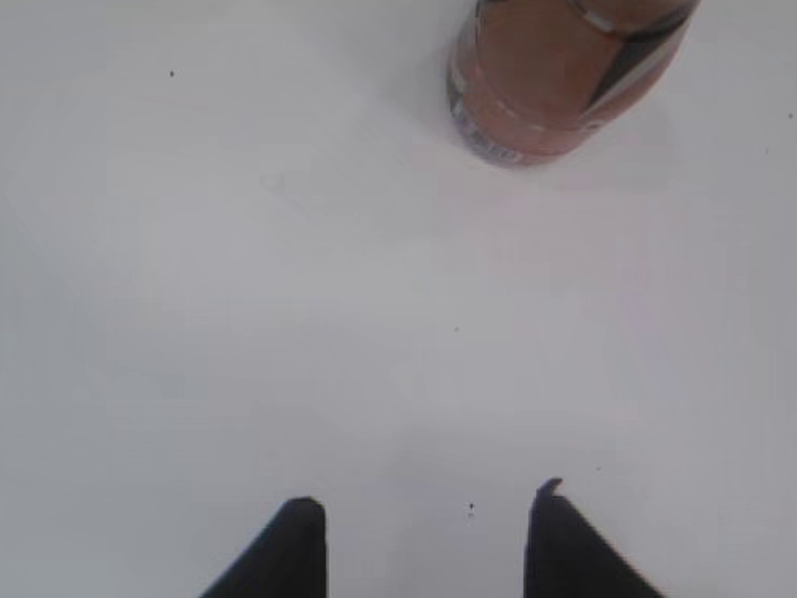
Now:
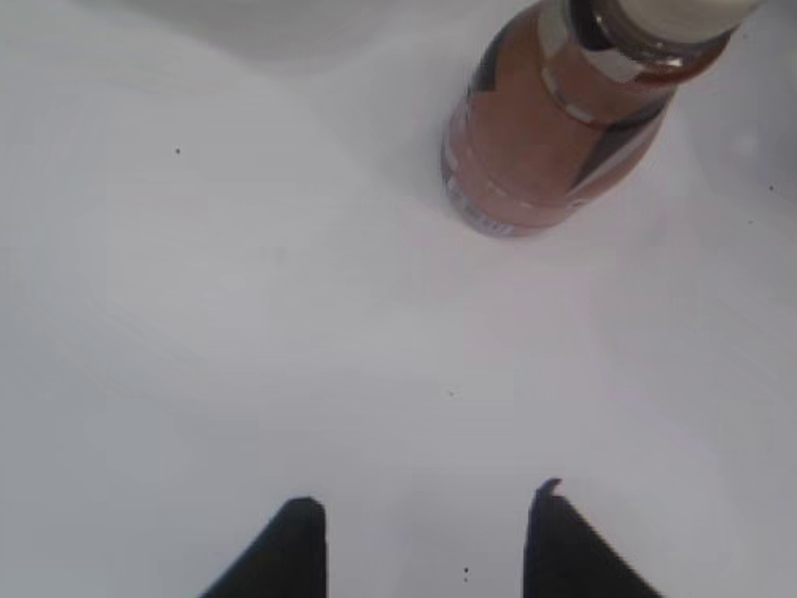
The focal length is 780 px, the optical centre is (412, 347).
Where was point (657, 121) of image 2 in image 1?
[681, 31]
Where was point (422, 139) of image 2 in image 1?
[427, 60]
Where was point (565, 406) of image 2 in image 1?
[574, 340]
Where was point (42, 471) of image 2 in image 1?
[41, 406]
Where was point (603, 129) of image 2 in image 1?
[623, 40]
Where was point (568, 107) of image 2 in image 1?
[587, 14]
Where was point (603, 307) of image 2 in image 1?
[614, 238]
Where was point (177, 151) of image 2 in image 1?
[170, 74]
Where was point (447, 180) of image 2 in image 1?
[454, 104]
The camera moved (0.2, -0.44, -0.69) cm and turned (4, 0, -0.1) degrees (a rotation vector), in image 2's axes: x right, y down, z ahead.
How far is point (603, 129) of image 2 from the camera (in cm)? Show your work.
Match in image 1: (623, 40)
Lens distortion: small
Without the rotation = (623, 40) rotated by (-4, 0, 0.1) degrees = (618, 102)
Parallax in y = 102 − 129 = -27 px
Pixels from centre = 102 − 347 = -245 px
Depth = (focal length × move down − pixels from centre × move ahead) / parallax = (780 × (-0.44) − (-245) × (-0.69)) / (-27) = (-343.2 − 169.05) / (-27) = -512.25 / (-27) = 19.0 cm
